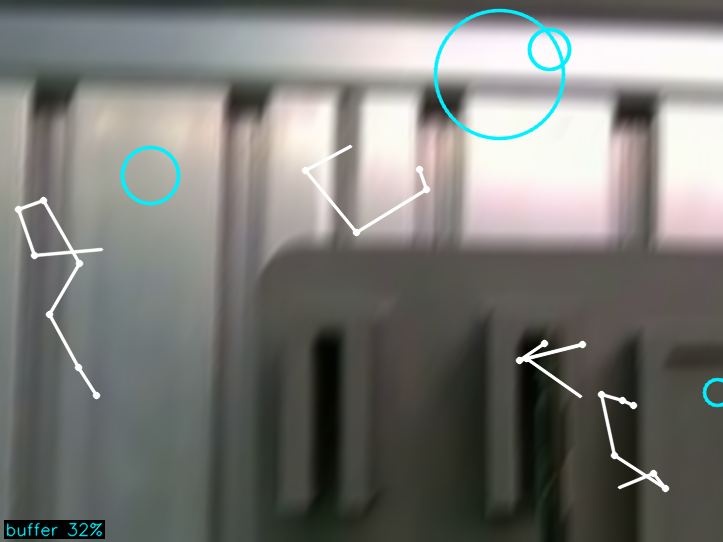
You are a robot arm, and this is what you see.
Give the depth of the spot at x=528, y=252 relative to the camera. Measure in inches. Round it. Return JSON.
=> {"estimate_in": 9}
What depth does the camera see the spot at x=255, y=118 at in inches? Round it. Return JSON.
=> {"estimate_in": 9}
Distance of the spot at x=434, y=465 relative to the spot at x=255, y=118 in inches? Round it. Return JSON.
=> {"estimate_in": 3}
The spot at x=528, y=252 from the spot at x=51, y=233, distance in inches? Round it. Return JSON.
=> {"estimate_in": 4}
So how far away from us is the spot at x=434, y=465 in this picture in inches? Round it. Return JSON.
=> {"estimate_in": 8}
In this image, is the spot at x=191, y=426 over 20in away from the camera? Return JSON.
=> {"estimate": false}
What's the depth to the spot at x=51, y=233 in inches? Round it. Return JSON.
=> {"estimate_in": 9}
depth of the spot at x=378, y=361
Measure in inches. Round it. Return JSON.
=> {"estimate_in": 8}
